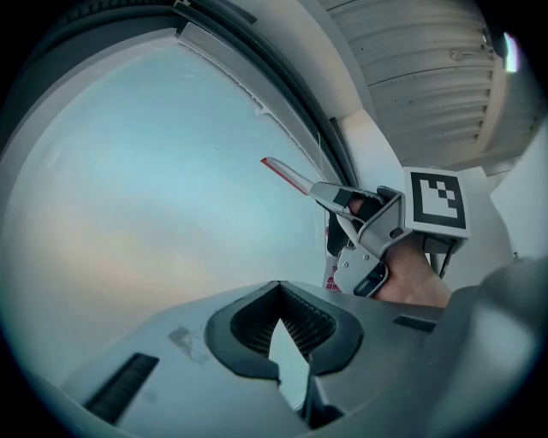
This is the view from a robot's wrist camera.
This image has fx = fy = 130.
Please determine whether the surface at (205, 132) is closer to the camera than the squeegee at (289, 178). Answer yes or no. Yes
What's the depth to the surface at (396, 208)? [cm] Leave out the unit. 8.4
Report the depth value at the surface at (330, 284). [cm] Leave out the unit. 13.6
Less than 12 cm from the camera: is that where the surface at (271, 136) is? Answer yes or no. No
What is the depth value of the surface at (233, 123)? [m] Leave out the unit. 0.183
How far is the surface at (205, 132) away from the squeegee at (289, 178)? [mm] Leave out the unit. 148
